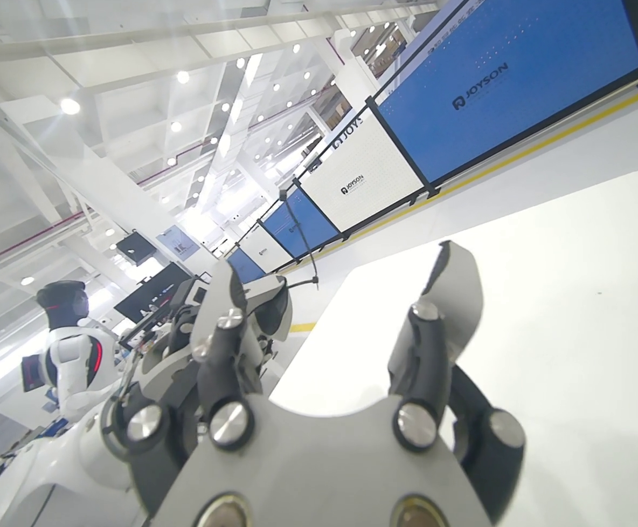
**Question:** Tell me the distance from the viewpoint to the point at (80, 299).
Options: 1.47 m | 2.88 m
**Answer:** 1.47 m

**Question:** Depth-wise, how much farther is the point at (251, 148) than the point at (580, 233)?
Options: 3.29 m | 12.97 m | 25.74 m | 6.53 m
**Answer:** 6.53 m

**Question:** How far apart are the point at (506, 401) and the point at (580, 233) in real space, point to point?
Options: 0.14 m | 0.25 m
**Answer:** 0.25 m

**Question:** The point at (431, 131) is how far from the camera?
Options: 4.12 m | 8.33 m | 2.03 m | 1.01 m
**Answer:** 2.03 m

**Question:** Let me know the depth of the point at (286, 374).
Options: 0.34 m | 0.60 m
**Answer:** 0.60 m

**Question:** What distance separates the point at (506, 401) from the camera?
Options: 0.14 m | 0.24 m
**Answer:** 0.24 m

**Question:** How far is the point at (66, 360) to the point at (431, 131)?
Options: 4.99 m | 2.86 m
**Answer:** 2.86 m

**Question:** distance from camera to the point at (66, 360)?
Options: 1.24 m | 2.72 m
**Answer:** 1.24 m

